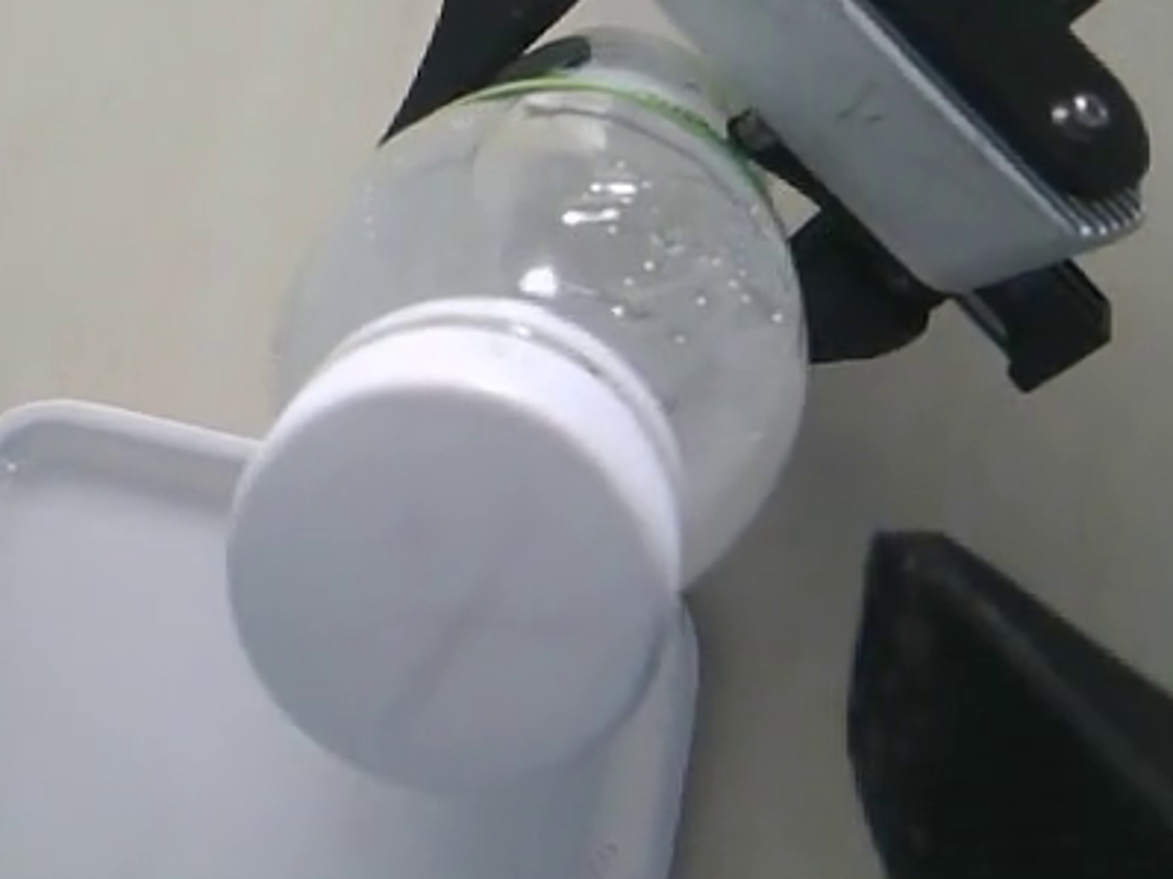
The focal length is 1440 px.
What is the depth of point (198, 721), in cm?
35.5
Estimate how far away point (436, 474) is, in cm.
12.2
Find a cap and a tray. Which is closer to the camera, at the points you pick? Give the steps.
Cap: pixel (457, 524), depth ≈ 12.2 cm
Tray: pixel (169, 854), depth ≈ 35.2 cm
Depths: 12.2 < 35.2
Answer: cap
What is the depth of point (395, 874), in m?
0.34
